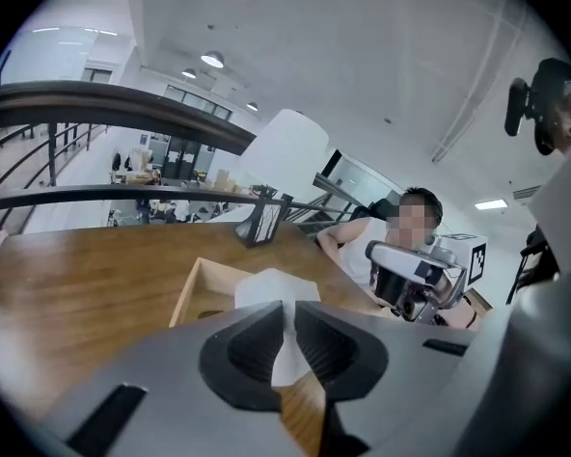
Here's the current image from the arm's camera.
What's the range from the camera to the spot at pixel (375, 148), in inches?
141.9 in.

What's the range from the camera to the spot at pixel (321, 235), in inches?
30.7 in.

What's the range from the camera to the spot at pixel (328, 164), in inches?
194.2 in.

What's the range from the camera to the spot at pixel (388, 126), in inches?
107.5 in.

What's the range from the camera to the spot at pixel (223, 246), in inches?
14.4 in.

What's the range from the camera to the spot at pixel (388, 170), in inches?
152.5 in.

